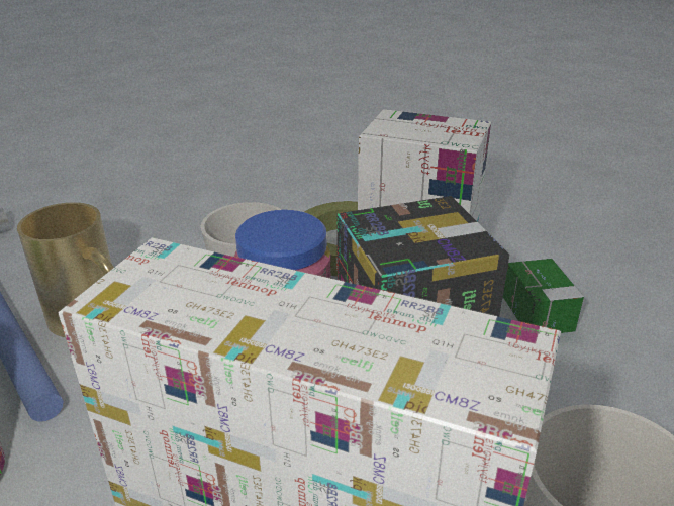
The z-distance from the camera to the mug at [64, 257] is 52.5 centimeters.
In this photo, of the box at [543, 295] and the spot at pixel [416, 359], the one closer to the camera is the spot at pixel [416, 359].
distance from the spot at pixel [224, 476] to the spot at pixel [216, 472] is roughly 0.4 centimeters
From the lens, the spot at pixel [525, 60] is about 126.2 centimeters away.
The estimated distance from the box at [543, 295] to the spot at pixel [320, 172] is 38.1 centimeters.
Comparing how far the spot at pixel [216, 472] and the spot at pixel [397, 198] are from the camera, the nearer is the spot at pixel [216, 472].
The distance from the camera to the spot at pixel [320, 172] is 85.0 centimeters.
